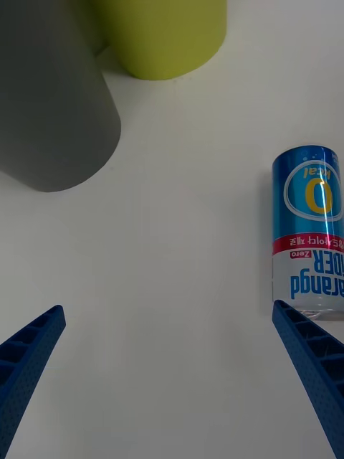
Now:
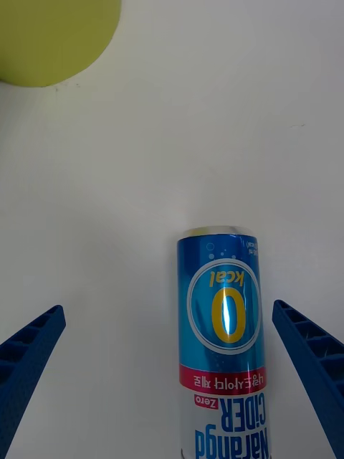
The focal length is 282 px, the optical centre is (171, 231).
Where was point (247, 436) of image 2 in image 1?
[335, 278]
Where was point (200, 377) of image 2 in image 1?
[295, 238]
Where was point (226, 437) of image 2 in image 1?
[318, 276]
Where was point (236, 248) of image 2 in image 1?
[324, 155]
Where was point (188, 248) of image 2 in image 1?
[284, 158]
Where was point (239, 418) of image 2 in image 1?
[328, 264]
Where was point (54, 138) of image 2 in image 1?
[171, 111]
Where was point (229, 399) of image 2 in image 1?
[320, 251]
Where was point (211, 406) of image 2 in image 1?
[305, 256]
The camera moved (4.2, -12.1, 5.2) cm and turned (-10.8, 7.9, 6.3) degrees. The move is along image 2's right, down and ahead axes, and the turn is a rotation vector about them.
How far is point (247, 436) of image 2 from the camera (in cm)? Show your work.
Same point in image 1: (335, 278)
Lens distortion: small
Without the rotation = (335, 278) rotated by (10.8, -7.9, -6.3) degrees = (287, 208)
Shift in y = 208 - 436 = -228 px
Pixels from centre = 208 - 231 = -23 px
Depth = (focal length * move down - pixels from centre * move ahead) / shift = (282 * (-12.1) - (-23) * 5.2) / (-228) = (-3412.2 - (-119.6)) / (-228) = -3292.6 / (-228) = 14.4 cm
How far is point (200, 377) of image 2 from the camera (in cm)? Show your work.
Same point in image 1: (295, 238)
Lens distortion: small
Without the rotation = (295, 238) rotated by (10.8, -7.9, -6.3) degrees = (250, 174)
Shift in y = 174 - 377 = -203 px
Pixels from centre = 174 - 231 = -57 px
Depth = (focal length * move down - pixels from centre * move ahead) / shift = (282 * (-12.1) - (-57) * 5.2) / (-203) = (-3412.2 - (-296.4)) / (-203) = -3115.8 / (-203) = 15.3 cm
